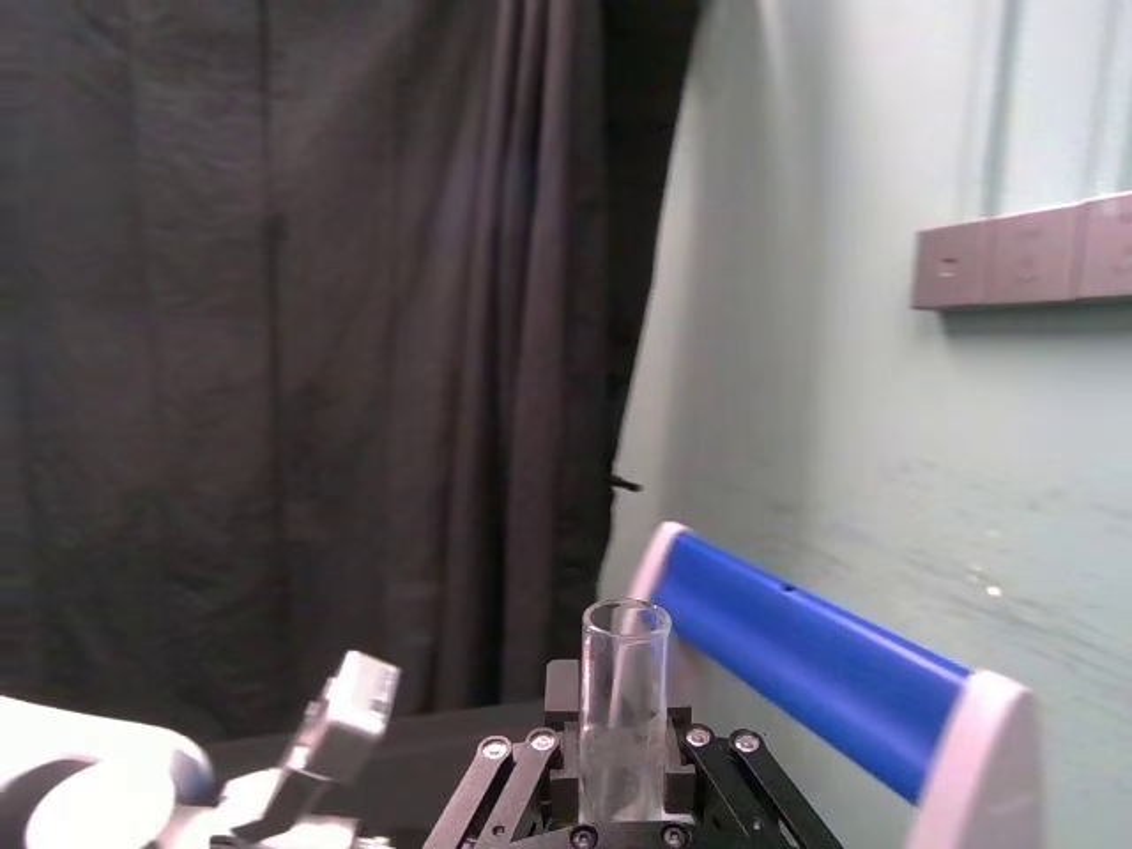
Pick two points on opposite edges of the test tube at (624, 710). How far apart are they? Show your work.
True span ≈ 1.7 cm
Endpoints: (581, 709), (666, 712)
Apparent span = √((666 - 581)² + (712 - 709)²) = 85 px
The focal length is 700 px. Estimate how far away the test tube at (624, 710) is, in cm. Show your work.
Depth = focal length · true span / apparent span = 700 · 1.7 / 85 = 14.0 cm
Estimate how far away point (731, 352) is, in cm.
112.5
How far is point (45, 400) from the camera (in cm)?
103.1
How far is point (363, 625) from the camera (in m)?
1.169
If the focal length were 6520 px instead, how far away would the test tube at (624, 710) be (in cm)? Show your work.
Depth = focal length · true span / apparent span = 6520 · 1.7 / 85 = 130.4 cm
